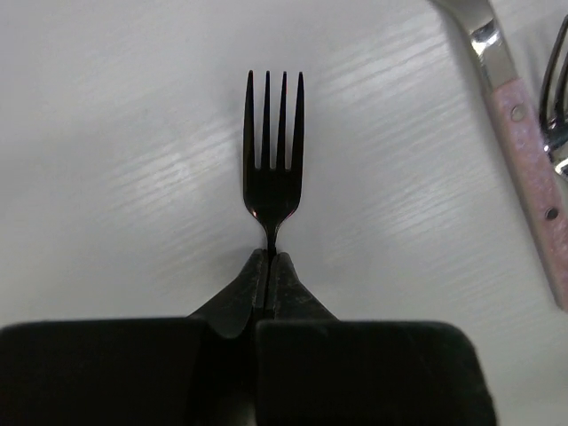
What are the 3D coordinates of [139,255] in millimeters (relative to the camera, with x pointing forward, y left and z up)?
(147, 63, -16)

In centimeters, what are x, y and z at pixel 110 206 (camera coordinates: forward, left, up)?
(14.1, 7.2, 0.5)

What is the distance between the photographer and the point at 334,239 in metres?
0.15

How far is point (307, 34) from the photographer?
0.13m

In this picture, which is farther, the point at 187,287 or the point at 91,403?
the point at 187,287

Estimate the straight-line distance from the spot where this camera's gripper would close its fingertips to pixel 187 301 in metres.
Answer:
0.04

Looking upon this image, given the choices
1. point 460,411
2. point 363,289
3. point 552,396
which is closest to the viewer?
point 460,411

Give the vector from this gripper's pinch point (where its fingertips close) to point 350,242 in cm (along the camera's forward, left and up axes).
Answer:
(0.0, -3.3, 0.6)

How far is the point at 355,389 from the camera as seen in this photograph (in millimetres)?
30

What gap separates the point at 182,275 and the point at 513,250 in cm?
14.7

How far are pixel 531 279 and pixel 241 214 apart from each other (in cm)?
13.6

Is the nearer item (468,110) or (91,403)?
(91,403)

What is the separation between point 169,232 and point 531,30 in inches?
6.30

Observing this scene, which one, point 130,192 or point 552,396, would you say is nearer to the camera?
point 130,192

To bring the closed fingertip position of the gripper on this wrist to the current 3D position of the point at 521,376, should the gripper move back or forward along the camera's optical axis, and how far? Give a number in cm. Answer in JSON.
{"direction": "forward", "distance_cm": 2.6}

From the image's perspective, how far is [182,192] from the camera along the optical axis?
140 mm

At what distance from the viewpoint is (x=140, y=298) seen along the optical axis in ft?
0.50

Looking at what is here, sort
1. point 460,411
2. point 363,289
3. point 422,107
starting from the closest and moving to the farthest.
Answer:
1. point 460,411
2. point 422,107
3. point 363,289

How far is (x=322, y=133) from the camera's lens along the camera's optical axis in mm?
136

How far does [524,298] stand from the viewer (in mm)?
162

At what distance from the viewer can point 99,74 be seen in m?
0.13

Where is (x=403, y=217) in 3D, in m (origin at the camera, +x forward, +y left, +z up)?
(0.147, -0.050, 0.000)

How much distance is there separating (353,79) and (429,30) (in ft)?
0.11

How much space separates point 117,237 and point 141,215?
1.5 centimetres

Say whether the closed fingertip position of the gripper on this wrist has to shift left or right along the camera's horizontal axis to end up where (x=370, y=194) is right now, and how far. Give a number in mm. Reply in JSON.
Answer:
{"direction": "right", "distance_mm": 41}

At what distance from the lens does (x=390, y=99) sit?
134 millimetres

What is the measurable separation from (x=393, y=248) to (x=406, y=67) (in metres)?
0.07
